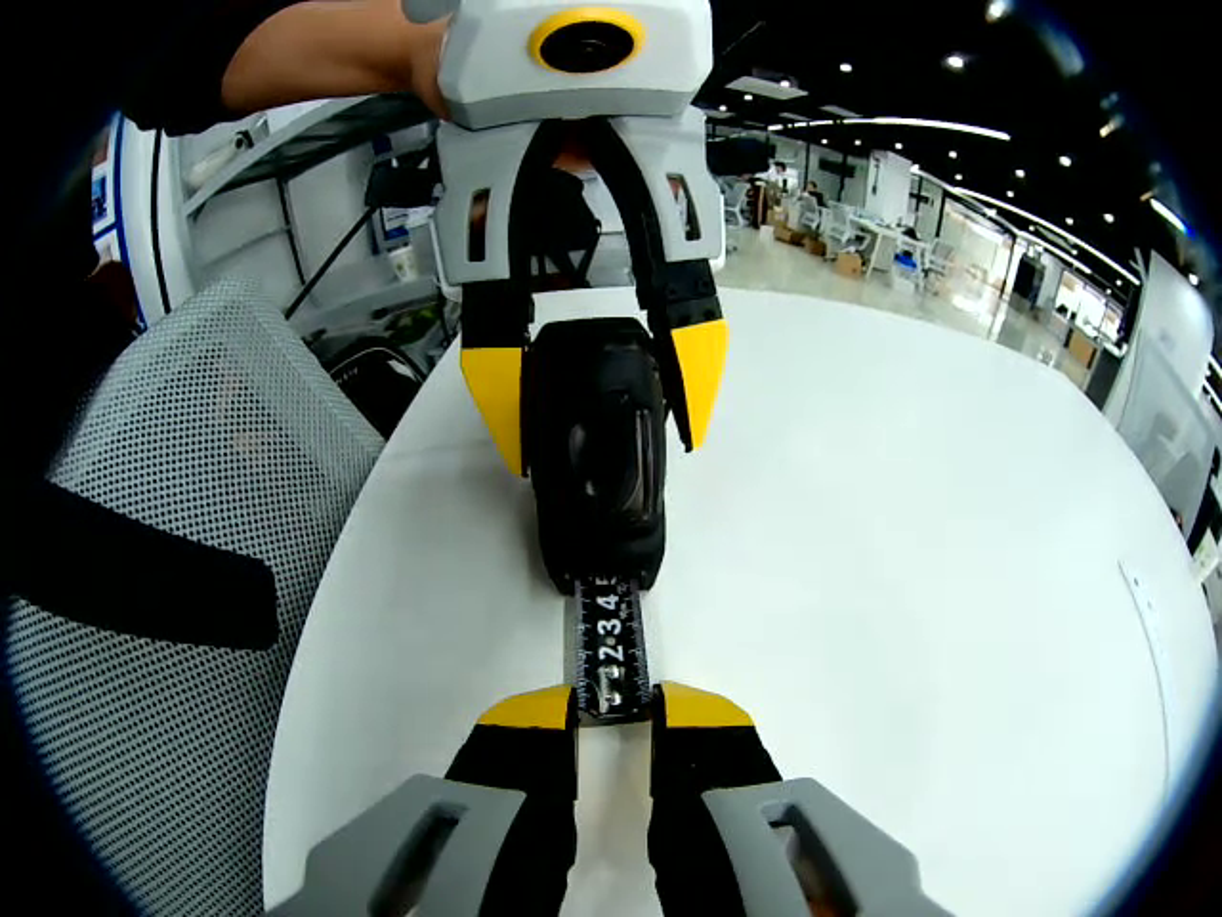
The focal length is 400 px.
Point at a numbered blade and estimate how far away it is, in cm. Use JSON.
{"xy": [613, 669], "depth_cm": 11.8}
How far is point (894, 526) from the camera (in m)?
0.17
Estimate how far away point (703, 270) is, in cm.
11.8
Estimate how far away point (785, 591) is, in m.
0.15
